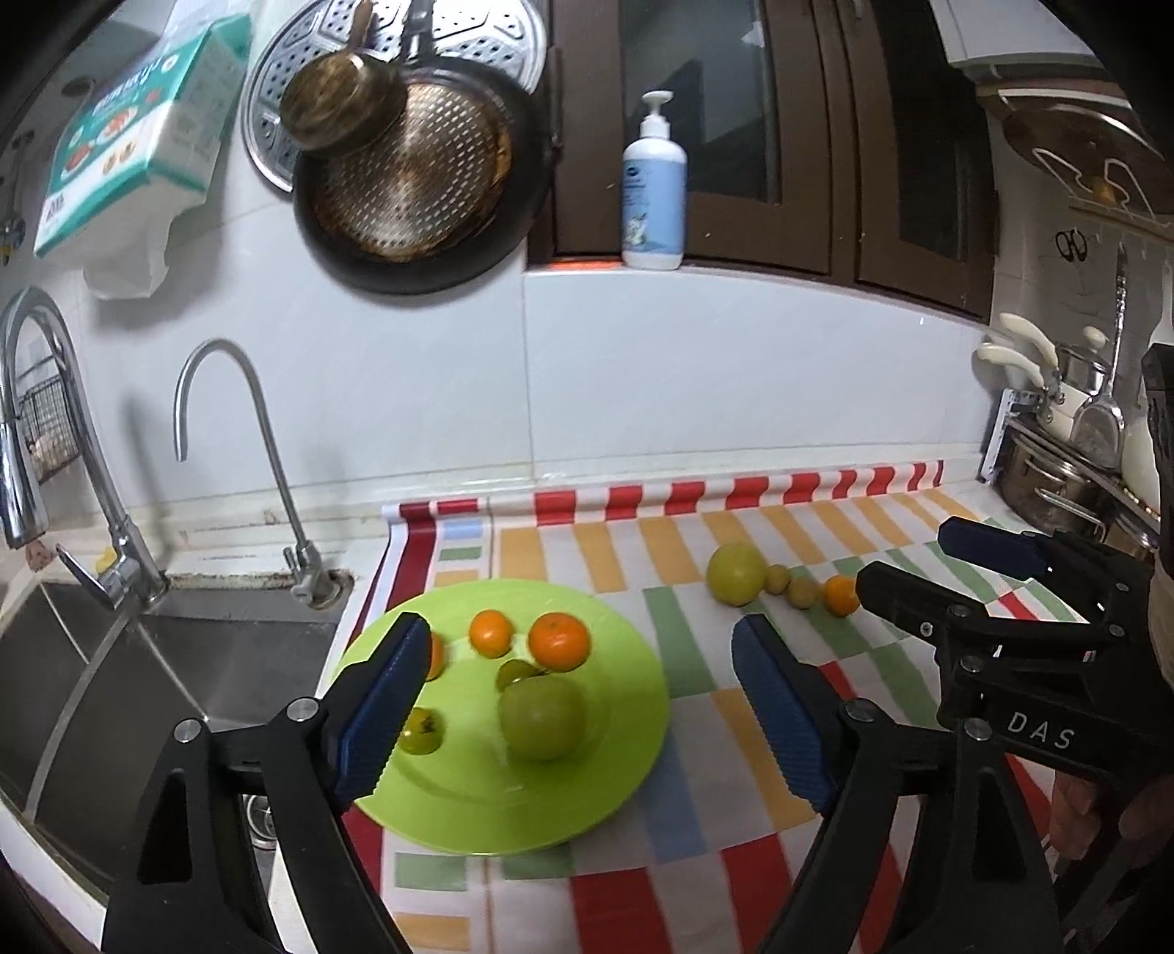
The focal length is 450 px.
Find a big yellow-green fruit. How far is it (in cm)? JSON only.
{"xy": [735, 574], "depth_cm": 33.1}
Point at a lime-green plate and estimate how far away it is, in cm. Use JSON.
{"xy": [467, 800], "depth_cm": 19.8}
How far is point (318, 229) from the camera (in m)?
0.273
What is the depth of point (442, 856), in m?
0.174
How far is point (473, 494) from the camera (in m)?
0.433
